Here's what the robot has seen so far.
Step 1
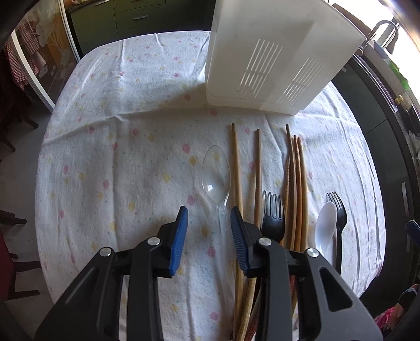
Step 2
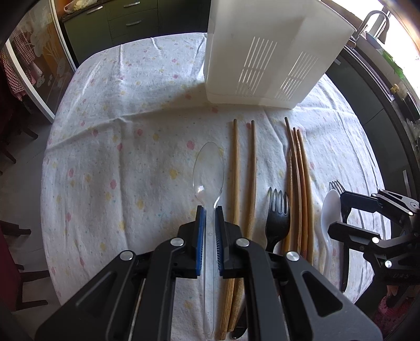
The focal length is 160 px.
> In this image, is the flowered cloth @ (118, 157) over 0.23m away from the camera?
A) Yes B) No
B
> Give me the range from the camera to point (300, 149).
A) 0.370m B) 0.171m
B
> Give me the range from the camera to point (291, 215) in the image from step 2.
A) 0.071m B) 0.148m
B
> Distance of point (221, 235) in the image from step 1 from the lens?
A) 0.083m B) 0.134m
B
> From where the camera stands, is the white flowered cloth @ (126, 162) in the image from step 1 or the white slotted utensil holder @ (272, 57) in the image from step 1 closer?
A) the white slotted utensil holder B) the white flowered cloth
A
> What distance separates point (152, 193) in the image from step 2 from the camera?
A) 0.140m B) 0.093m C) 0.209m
A
